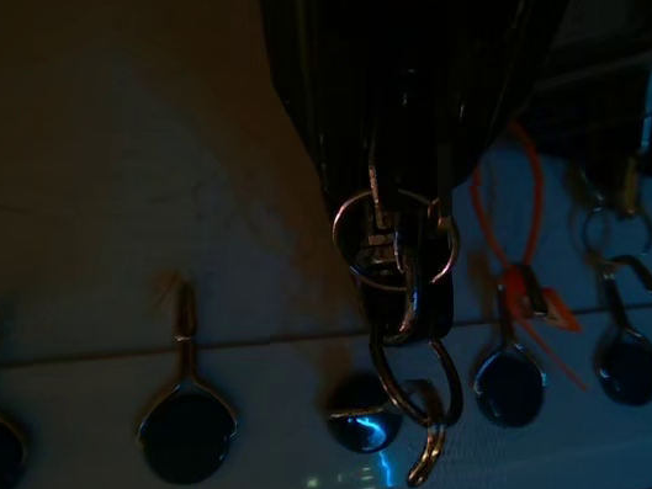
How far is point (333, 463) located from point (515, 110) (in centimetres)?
9.2

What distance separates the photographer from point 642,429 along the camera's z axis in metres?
0.14

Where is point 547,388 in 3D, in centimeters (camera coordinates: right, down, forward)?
(6.4, 4.2, 13.7)

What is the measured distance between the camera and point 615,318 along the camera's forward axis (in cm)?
14.6

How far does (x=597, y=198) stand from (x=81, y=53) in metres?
0.15

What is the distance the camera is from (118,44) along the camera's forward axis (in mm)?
124

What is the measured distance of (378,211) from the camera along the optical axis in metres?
0.08

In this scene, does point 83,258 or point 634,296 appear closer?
point 83,258

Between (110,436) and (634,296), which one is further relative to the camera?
(634,296)

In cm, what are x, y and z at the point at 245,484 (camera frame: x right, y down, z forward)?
(-1.9, 5.7, 11.5)

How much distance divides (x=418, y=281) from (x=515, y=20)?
45 millimetres

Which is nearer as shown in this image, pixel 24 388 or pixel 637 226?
pixel 24 388

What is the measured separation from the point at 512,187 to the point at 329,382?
80 mm

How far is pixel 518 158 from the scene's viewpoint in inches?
5.86

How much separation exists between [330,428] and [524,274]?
6.6cm

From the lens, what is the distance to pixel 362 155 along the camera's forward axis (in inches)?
3.15

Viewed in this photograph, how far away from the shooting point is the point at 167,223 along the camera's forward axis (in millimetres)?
121

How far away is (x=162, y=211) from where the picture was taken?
12.2 cm

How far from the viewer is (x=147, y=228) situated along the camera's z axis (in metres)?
0.12

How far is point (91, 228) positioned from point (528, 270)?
112 millimetres

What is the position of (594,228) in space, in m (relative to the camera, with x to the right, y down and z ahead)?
(0.085, -0.005, 0.151)
